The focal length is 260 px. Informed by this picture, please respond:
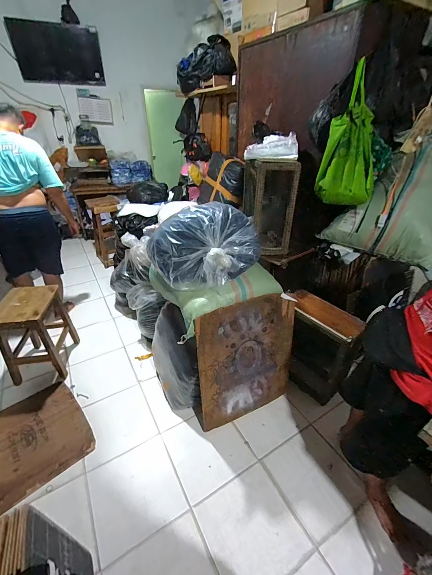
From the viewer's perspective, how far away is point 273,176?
1694 millimetres

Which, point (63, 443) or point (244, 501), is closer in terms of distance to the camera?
point (244, 501)

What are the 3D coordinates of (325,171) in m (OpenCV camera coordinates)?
(0.659, -0.697, 1.571)

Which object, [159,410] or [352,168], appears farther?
[159,410]

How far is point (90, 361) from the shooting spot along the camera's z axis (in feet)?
6.660

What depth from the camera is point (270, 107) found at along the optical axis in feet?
6.831

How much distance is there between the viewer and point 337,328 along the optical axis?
1.575m

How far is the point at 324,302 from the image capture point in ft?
5.420

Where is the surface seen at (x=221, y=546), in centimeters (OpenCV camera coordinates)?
(2.6, 112.6, 113.6)

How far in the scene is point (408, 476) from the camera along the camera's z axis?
1.365m

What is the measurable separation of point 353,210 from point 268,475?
1625mm

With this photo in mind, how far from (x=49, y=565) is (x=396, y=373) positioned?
3.906 ft

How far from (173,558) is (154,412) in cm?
68.6

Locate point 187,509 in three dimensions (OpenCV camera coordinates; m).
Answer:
(-0.133, 1.053, 1.238)

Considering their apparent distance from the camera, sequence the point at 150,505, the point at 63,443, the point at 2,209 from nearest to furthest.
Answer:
the point at 150,505
the point at 63,443
the point at 2,209

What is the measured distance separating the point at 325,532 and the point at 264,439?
1.494 feet

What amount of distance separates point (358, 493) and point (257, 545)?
0.551 m

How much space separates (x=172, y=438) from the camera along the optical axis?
1.516m

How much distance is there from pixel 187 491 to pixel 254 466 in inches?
14.33

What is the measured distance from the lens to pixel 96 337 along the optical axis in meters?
2.256

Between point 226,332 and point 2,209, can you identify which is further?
point 2,209

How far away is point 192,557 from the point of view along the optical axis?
3.666ft

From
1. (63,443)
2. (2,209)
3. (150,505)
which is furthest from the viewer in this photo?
(2,209)
